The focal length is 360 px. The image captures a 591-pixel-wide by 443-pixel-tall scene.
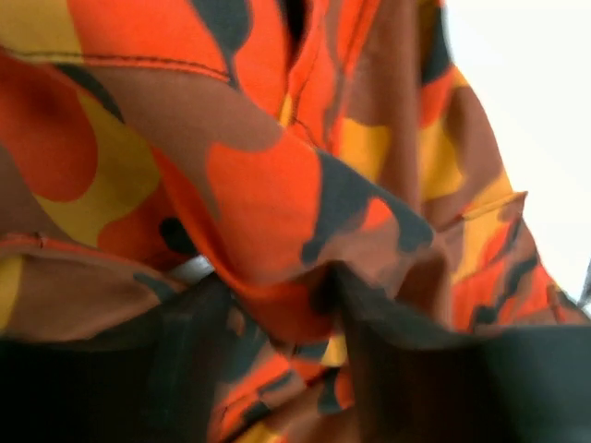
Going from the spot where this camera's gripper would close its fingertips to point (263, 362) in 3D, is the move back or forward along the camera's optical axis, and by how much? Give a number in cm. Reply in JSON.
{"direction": "forward", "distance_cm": 2.5}

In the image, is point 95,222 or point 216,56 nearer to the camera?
point 216,56

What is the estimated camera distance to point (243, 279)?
0.113m

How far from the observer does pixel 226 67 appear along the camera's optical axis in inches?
3.77

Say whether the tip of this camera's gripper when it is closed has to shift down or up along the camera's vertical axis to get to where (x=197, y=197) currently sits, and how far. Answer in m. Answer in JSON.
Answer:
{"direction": "up", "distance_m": 0.024}

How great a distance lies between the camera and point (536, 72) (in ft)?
0.951

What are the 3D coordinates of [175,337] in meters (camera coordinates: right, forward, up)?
(-0.026, 0.078, -0.024)

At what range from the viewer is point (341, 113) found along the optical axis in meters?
0.169

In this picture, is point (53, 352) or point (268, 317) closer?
point (53, 352)

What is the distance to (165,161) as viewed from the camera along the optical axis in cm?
9.6

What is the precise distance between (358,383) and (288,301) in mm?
38

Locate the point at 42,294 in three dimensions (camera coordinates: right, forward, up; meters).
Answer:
(-0.086, 0.121, -0.023)

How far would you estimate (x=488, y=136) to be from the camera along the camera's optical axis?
0.226 m

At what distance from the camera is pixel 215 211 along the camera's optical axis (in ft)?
0.329

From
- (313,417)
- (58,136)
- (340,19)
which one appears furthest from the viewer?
(313,417)

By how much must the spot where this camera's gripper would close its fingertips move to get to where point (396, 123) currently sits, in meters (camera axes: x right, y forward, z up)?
(0.054, 0.028, 0.067)

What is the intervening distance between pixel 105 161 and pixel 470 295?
0.270 m

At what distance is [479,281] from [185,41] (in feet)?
0.920

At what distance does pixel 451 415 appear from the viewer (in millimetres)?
46

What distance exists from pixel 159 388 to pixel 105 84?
0.216ft

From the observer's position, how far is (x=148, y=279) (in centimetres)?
13.5

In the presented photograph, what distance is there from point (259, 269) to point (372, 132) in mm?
104

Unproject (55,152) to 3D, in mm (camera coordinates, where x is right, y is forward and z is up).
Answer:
(-78, 115, 24)

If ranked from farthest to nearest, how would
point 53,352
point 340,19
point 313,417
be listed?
point 313,417 > point 340,19 > point 53,352

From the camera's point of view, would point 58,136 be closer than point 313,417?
Yes

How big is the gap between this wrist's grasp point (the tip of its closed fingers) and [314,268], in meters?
0.031

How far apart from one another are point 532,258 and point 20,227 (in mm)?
367
